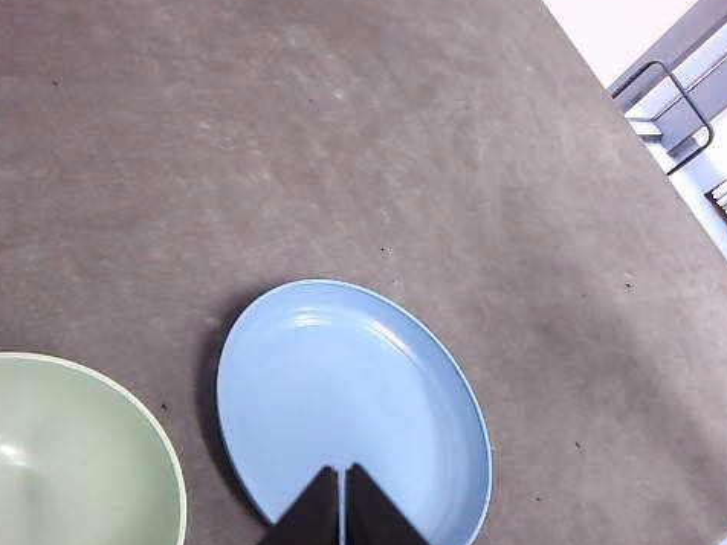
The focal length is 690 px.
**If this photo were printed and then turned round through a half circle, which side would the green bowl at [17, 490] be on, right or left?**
Right.

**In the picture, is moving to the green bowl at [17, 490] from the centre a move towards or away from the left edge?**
Towards.

